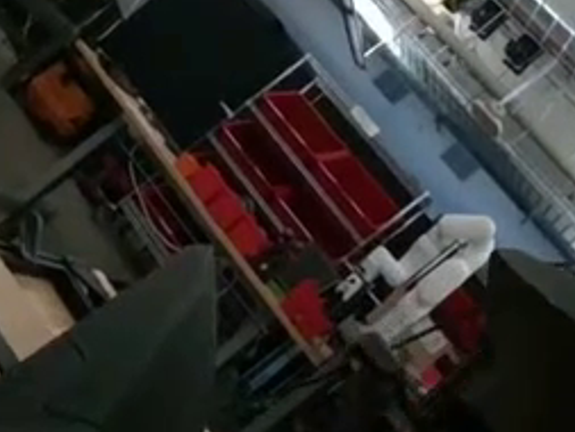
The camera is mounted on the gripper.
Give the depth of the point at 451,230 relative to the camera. 116.4 in
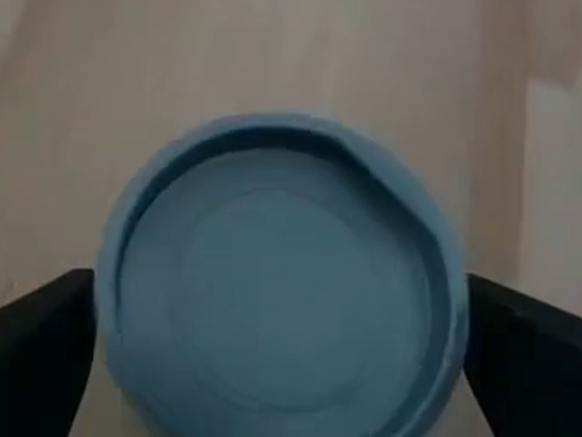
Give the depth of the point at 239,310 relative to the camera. 4.0 in
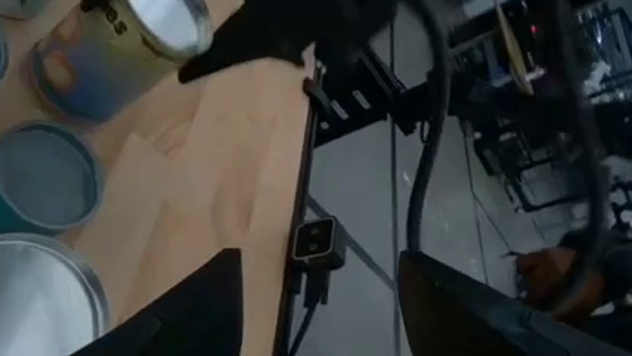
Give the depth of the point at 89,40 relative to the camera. 10.5 in
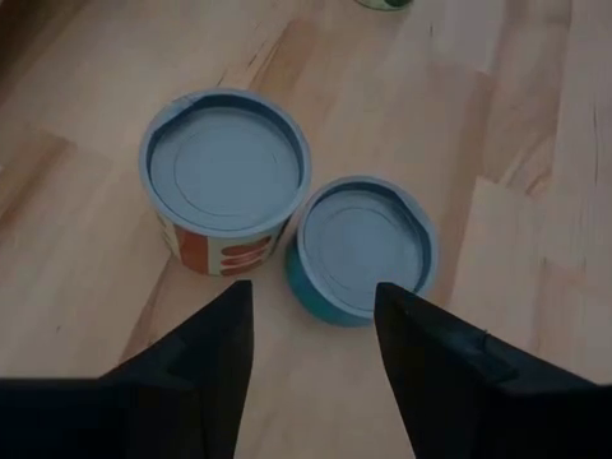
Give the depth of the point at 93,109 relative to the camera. 8.4 in
